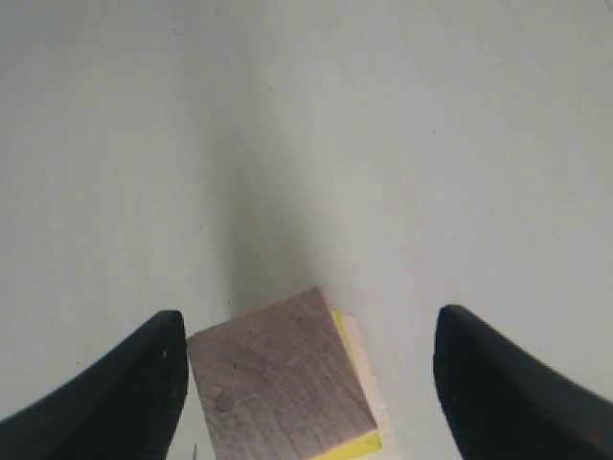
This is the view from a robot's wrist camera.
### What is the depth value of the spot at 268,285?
approx. 37.2 cm

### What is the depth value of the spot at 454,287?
approx. 37.1 cm

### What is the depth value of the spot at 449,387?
approx. 10.9 cm

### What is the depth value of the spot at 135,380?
approx. 8.8 cm

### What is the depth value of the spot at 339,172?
approx. 41.6 cm

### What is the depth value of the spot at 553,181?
approx. 41.0 cm

